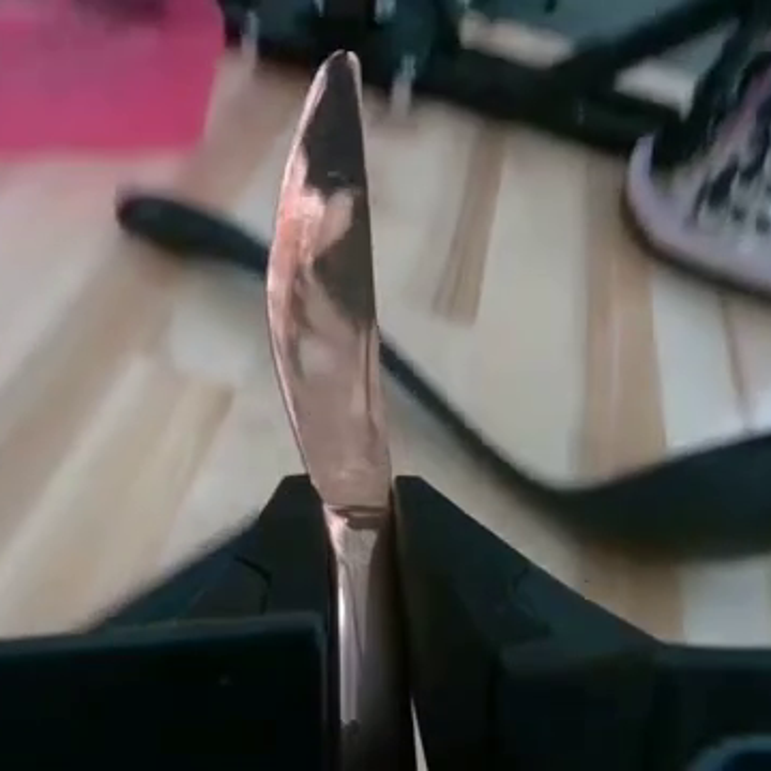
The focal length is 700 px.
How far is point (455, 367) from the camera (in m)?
0.30
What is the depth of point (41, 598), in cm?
20.9
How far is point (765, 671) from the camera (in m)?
0.04
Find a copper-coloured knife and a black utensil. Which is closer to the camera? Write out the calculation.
Copper-coloured knife: pixel (322, 303), depth ~ 11.3 cm
Black utensil: pixel (735, 500), depth ~ 21.2 cm
Depths: 11.3 < 21.2
Closer to the camera: copper-coloured knife
